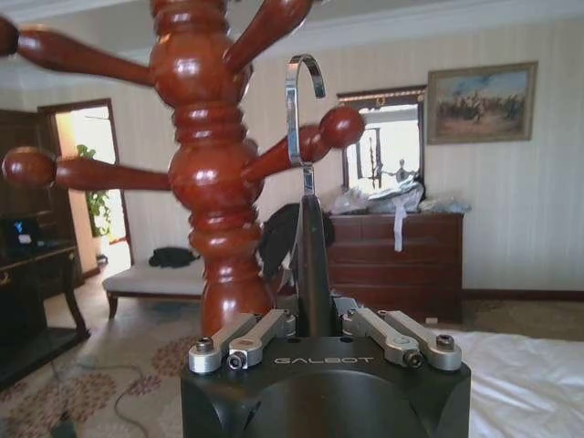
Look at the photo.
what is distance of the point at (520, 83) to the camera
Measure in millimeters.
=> about 2891 millimeters
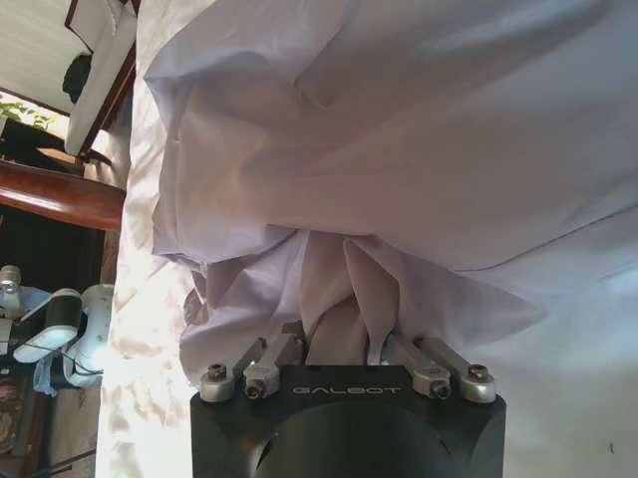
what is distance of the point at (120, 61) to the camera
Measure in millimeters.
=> about 2722 millimeters
